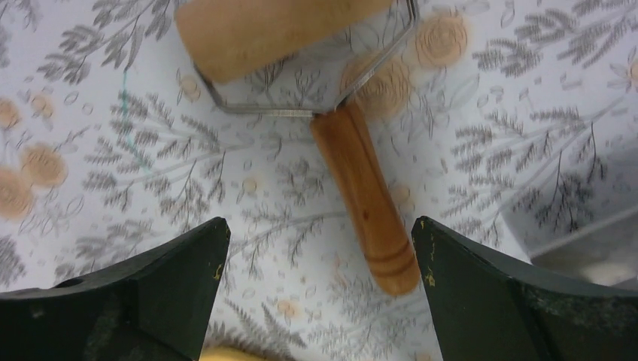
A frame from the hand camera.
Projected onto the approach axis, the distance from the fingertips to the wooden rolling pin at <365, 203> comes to 2.3 centimetres.
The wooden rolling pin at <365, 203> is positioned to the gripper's right.
